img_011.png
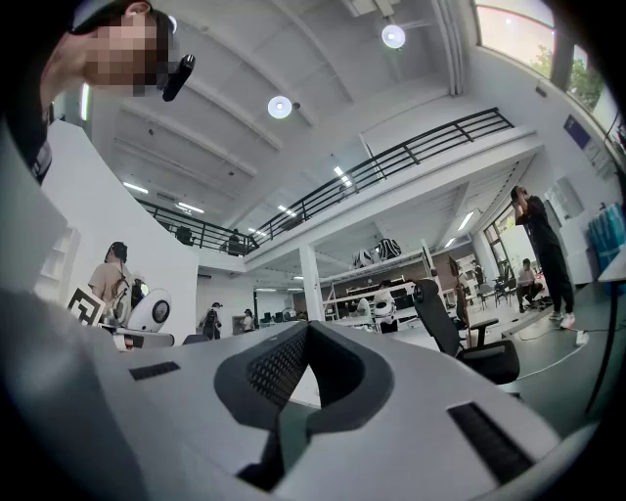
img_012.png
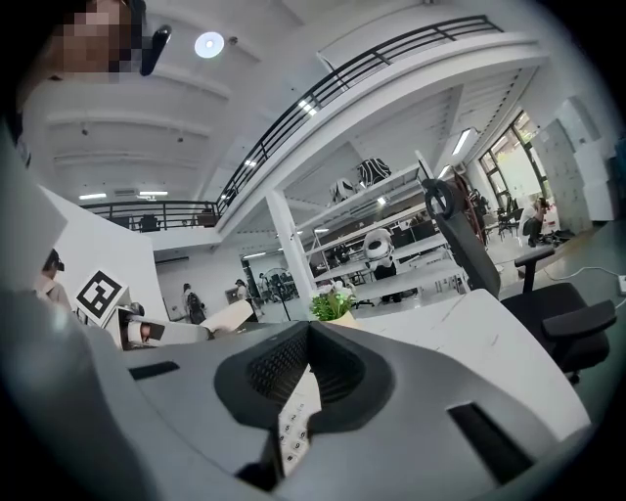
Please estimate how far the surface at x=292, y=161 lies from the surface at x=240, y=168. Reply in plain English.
I'd say 1.92 m.
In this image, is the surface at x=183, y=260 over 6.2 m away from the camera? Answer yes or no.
No.
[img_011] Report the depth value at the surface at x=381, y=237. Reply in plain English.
About 3.79 m.
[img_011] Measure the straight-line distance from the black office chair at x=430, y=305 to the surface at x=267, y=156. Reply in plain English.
approx 6.18 m
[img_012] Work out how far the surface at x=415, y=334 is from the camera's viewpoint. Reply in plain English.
It's roughly 0.29 m from the lens.
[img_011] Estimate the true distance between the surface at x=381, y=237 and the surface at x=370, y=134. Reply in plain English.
About 2.70 m apart.
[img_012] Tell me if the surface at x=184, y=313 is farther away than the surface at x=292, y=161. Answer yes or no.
Yes.
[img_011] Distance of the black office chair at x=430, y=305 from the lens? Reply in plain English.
Somewhere near 0.88 m.
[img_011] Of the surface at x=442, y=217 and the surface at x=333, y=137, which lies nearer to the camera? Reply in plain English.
That's the surface at x=442, y=217.
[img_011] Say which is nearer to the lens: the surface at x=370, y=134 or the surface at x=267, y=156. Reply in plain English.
That's the surface at x=370, y=134.
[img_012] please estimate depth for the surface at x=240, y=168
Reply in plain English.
Its depth is about 3.08 m.
